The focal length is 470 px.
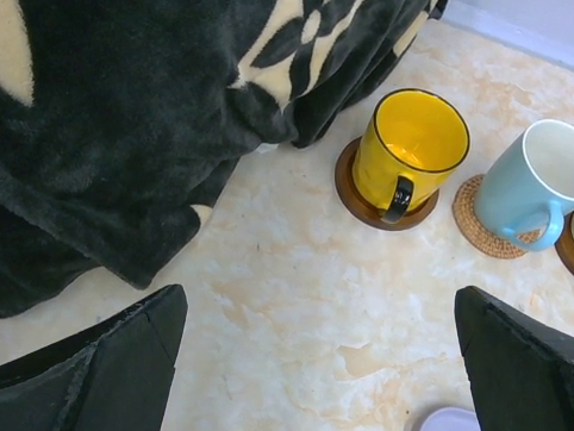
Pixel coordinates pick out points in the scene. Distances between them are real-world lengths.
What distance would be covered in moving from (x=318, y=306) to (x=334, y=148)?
0.562 ft

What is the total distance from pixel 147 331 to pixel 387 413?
31.4cm

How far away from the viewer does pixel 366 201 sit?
44.9 cm

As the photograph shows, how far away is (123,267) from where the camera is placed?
0.303m

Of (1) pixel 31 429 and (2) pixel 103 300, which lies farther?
(2) pixel 103 300

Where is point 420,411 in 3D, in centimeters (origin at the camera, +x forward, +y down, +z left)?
(38.0, 16.7, -11.4)

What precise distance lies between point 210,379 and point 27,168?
0.217 metres

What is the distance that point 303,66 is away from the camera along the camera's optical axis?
0.340m

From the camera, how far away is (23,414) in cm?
7.1

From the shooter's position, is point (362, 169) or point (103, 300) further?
point (362, 169)

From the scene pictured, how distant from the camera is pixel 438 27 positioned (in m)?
0.601

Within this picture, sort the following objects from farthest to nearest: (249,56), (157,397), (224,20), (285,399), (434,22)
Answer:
(434,22) → (285,399) → (249,56) → (224,20) → (157,397)

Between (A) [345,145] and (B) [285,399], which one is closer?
(B) [285,399]

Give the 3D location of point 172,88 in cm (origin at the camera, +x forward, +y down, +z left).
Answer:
(25.3, -6.7, 6.0)

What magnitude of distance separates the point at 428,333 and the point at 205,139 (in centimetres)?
26.3

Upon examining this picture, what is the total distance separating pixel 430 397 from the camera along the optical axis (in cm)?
38.7

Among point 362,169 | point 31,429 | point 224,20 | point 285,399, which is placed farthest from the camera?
point 362,169

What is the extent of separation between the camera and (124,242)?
296mm

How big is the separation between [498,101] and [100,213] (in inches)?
18.97

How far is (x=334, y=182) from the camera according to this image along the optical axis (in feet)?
1.539

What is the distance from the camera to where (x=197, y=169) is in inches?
13.07

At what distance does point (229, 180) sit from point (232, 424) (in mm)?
218

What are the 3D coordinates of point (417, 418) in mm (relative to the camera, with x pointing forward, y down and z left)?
(377, 172, -110)
